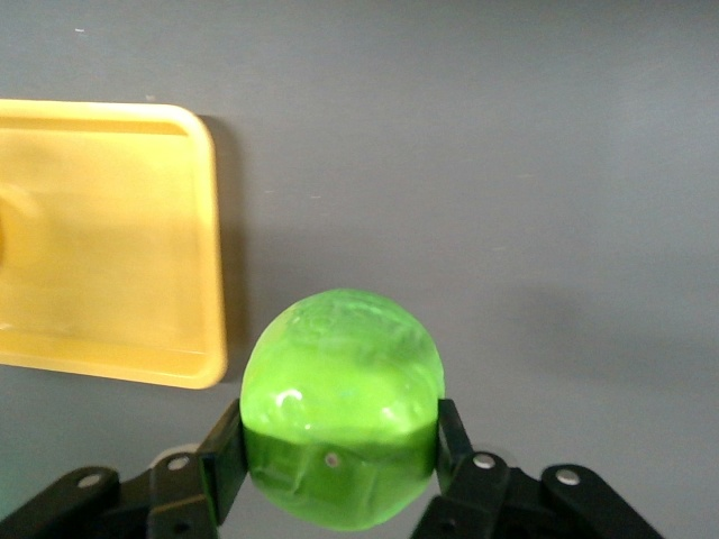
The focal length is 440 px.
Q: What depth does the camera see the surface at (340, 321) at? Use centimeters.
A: 15.1
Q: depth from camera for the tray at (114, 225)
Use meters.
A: 0.416
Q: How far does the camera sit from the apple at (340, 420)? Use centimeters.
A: 13.0
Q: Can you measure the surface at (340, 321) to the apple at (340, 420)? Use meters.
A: 0.034
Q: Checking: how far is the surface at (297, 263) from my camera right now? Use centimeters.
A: 39.9
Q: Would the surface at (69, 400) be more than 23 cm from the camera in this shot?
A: yes
